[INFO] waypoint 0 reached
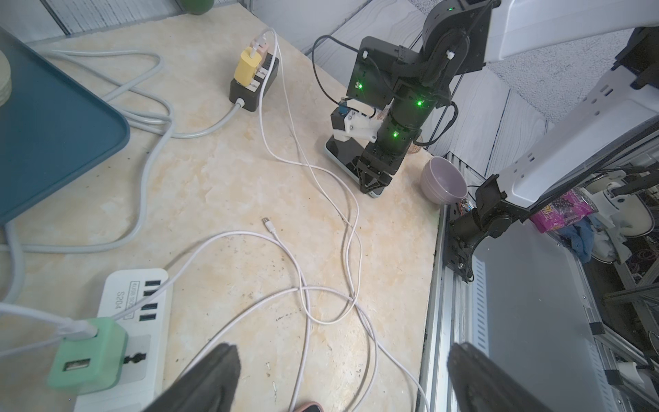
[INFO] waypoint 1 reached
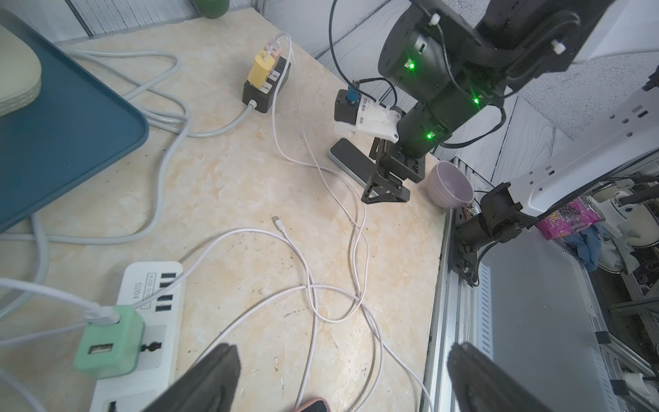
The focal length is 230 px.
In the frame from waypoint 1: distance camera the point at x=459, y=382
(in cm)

8.8

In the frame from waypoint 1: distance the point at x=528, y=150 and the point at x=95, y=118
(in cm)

96.2

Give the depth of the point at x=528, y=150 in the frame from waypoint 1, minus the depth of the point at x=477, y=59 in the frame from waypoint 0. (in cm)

43.0

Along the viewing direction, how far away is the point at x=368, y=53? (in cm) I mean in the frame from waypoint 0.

28.6

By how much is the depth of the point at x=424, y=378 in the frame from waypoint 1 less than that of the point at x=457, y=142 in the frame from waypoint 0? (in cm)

36.3

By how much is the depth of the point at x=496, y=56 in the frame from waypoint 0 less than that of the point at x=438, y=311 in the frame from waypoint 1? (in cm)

14.6

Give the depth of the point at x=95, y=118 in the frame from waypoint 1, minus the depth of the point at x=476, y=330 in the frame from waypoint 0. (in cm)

-14.8

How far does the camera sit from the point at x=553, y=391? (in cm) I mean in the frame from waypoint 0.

43.5

